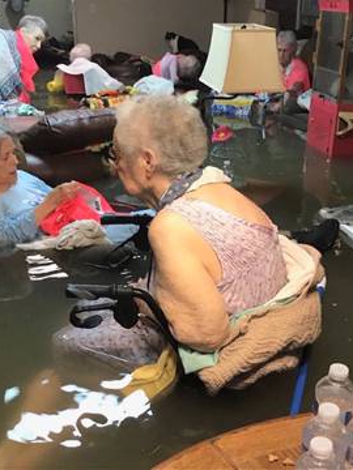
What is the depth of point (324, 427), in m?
0.937
